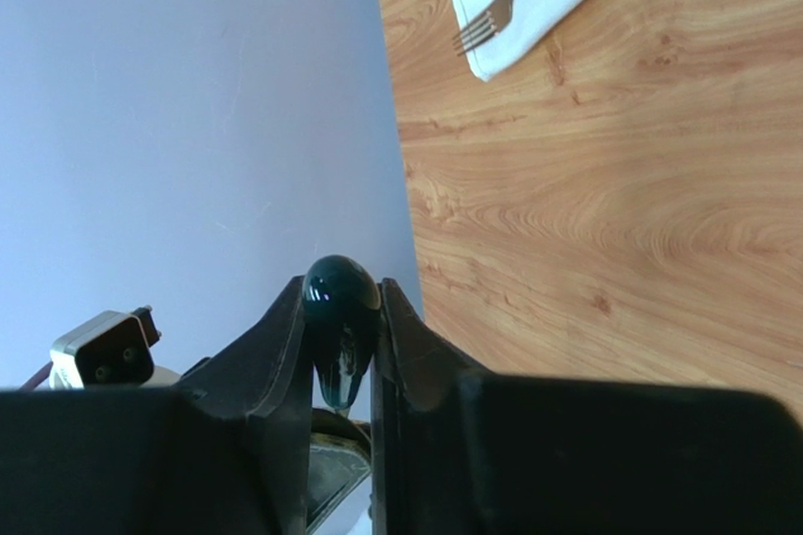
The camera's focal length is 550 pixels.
1. left/right distance from the fingertips to the fork
I need it in cm. Round it. Don't use digits.
eleven centimetres to the right
2. Along the gripper's axis, how far is the fork ahead of the jaws (cm)? Round it. Don't use digits.
thirty centimetres
